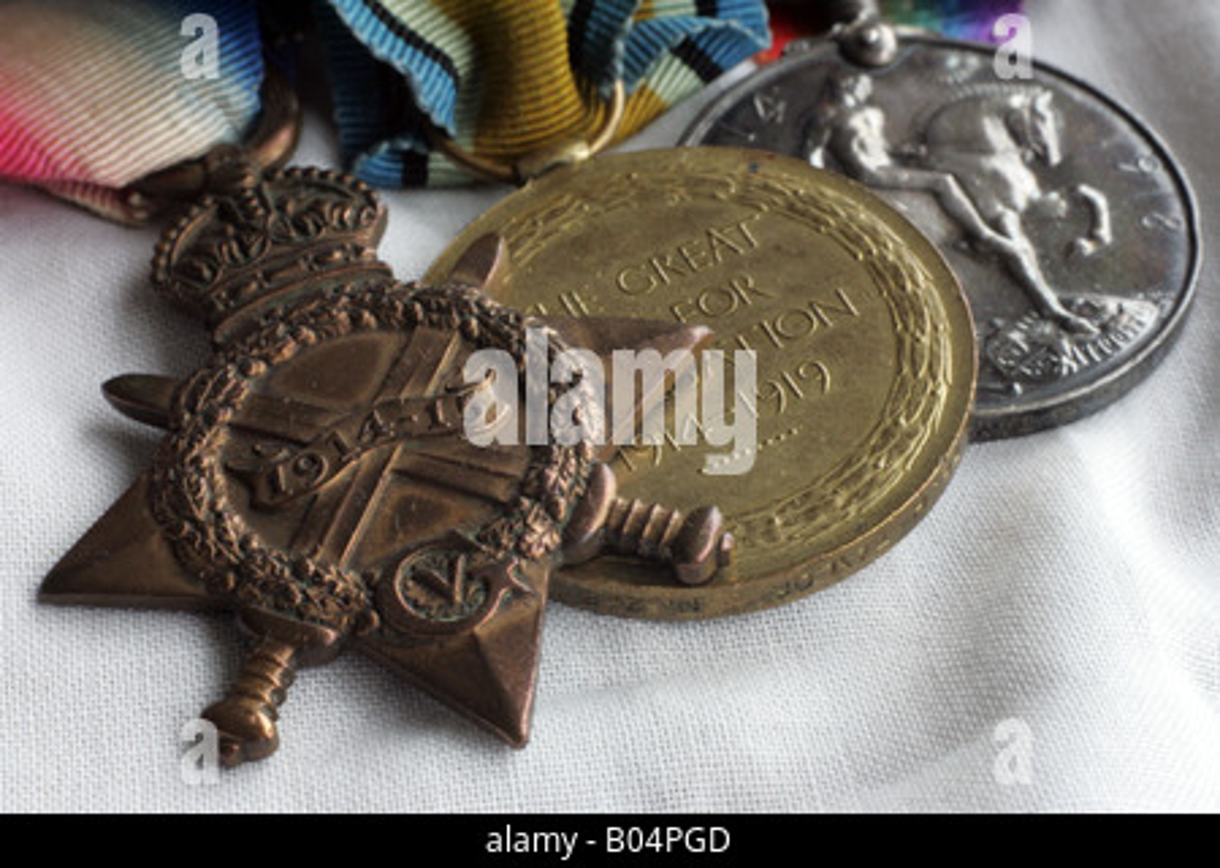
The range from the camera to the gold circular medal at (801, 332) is 133mm.
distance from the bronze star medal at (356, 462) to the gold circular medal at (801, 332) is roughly 30mm
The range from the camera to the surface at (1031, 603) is 126mm.
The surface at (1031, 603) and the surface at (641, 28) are 53mm apart.
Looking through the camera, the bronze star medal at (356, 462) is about 126mm away.
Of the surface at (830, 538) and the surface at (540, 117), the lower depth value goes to the surface at (830, 538).
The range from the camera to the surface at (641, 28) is 150mm.
